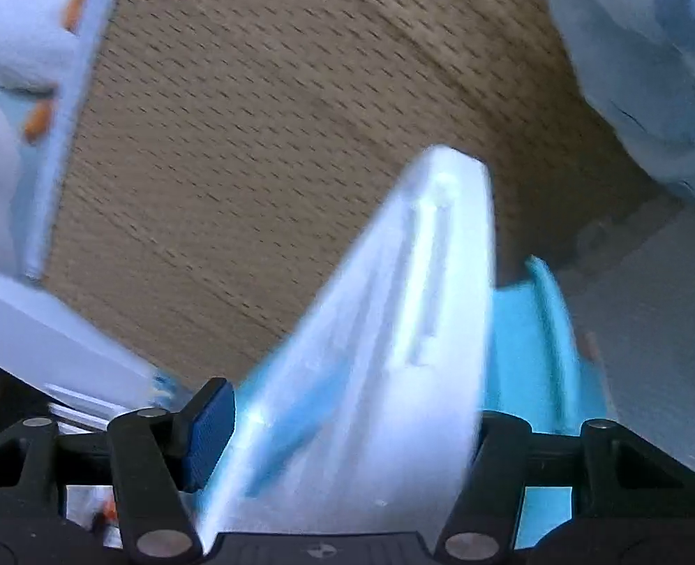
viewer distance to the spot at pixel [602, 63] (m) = 0.214
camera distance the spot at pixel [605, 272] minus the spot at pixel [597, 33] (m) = 0.128
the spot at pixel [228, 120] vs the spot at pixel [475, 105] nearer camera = spot at pixel [475, 105]
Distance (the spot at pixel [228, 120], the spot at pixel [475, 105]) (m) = 0.198
